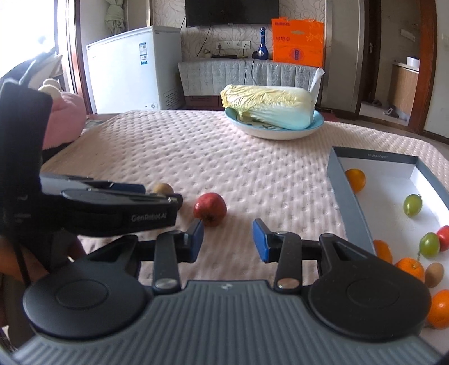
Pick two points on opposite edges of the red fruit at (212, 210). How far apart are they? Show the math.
Real size ≈ 3.1 cm
Endpoints: (198, 198), (222, 219)
Size in pixels = √((222 − 198)² + (219 − 198)²) = 32 px
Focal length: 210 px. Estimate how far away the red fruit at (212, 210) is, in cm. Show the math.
Depth = focal length × real size ÷ size in pixels = 210 × 3.1 ÷ 32 = 20.3 cm
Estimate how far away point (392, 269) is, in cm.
5.1
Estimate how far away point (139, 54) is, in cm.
142.0
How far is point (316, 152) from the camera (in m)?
0.330
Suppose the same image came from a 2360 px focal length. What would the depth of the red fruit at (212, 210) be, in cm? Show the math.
Depth = focal length × real size ÷ size in pixels = 2360 × 3.1 ÷ 32 = 228.6 cm
